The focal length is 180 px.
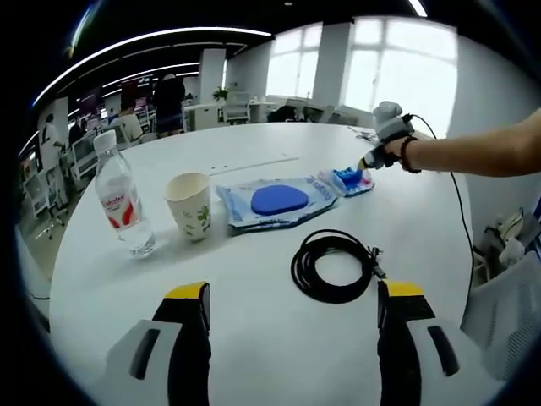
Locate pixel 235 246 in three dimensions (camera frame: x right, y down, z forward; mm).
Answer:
(-73, 53, 239)

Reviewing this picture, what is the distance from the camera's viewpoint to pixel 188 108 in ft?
7.34

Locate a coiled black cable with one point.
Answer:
(334, 264)

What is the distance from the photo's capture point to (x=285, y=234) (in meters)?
0.27

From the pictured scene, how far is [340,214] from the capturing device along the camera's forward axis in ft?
1.07

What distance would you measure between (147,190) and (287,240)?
1.136 feet

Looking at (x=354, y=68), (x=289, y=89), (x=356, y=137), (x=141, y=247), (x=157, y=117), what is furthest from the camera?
(x=289, y=89)

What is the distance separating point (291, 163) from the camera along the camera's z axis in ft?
1.64

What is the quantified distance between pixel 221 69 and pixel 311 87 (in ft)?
10.85

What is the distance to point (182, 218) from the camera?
0.649ft

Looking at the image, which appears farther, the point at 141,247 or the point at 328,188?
the point at 328,188

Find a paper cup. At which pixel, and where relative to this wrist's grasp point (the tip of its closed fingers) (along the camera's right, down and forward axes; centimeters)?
[190,205], offset (-11.5, -5.4, 6.9)

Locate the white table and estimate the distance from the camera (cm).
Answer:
(254, 338), 14.2 cm

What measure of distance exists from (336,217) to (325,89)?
310.7 centimetres

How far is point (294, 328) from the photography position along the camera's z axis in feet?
0.51

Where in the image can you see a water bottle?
(122, 199)

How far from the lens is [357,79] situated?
6.884ft

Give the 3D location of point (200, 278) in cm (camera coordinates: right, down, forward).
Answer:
(-10.7, 8.5, 18.8)

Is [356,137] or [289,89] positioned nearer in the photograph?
[356,137]

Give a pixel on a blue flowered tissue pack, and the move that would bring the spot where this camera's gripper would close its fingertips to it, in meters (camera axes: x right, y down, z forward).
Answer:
[351, 179], offset (0.157, -0.121, 0.293)

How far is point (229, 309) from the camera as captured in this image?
0.17 metres

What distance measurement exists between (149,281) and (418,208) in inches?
22.79
